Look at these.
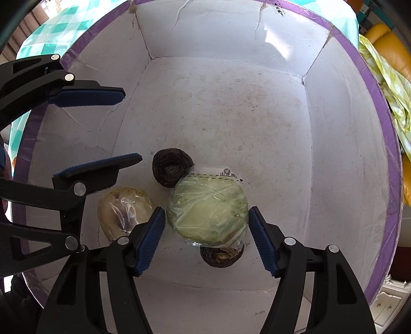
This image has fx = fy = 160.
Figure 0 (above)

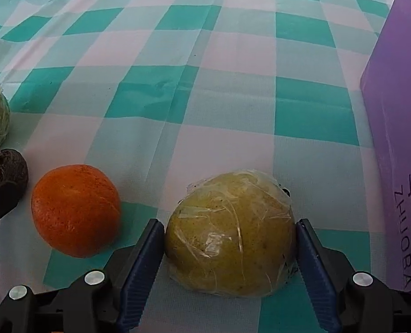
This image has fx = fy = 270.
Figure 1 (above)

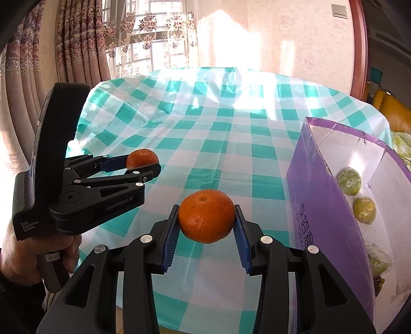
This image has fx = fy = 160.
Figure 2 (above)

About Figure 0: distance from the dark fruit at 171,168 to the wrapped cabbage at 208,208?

Approx. 2.1 in

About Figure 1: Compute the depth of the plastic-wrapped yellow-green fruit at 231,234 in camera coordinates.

Approx. 3.9 in

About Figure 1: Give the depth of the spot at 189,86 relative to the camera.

Approx. 7.3 in

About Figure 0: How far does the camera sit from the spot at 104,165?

Approx. 3.0 in

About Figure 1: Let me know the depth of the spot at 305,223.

Approx. 4.2 in

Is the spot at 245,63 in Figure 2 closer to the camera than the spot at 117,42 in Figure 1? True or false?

False

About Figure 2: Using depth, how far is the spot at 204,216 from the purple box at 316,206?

Approx. 4.4 in

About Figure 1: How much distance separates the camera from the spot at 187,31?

Approx. 8.9 in

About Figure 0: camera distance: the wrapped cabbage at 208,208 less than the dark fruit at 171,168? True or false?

True

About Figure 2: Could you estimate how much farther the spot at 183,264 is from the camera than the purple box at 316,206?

Approx. 1.5 in

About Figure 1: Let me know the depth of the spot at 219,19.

Approx. 9.4 in

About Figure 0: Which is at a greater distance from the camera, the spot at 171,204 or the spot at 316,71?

The spot at 316,71

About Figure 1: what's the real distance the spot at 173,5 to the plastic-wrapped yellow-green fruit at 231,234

Approx. 10.3 in

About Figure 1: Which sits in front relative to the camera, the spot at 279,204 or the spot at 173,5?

The spot at 279,204

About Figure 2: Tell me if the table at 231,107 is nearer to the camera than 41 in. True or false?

True

